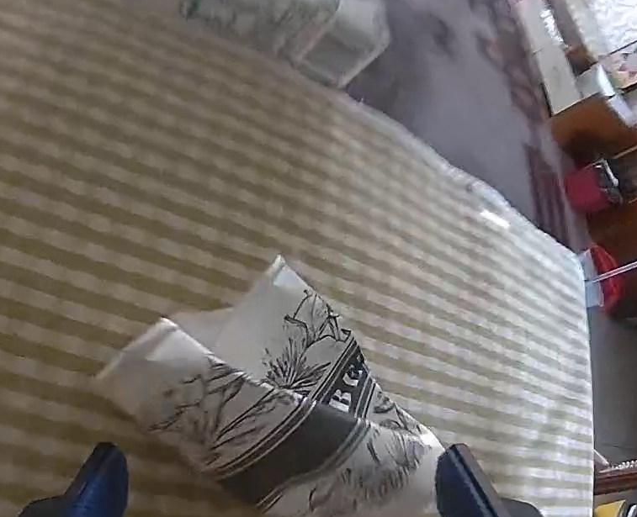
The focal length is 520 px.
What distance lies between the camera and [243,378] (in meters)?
0.098

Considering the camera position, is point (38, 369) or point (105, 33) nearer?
point (38, 369)

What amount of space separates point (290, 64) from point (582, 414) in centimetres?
24.0

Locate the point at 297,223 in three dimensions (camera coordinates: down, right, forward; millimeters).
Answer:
(-12, -7, 180)

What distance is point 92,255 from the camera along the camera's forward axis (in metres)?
0.133

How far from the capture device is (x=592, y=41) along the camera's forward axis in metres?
2.327

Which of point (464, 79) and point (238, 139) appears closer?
point (238, 139)

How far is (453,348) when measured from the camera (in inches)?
8.16

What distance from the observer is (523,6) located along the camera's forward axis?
2575 millimetres

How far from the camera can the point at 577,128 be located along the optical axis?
2.234 m

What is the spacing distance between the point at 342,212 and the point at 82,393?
0.374 feet

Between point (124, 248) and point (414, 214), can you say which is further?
point (414, 214)

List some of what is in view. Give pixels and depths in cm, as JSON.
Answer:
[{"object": "squashed paper cup", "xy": [273, 403], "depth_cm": 9.9}]

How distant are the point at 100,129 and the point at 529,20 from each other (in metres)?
2.978

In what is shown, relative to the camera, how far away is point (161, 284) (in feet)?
0.468

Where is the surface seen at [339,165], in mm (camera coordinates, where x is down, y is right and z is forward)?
(-37, 8, 202)

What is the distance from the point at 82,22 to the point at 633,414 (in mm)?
2503

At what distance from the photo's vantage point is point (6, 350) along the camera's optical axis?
0.364ft
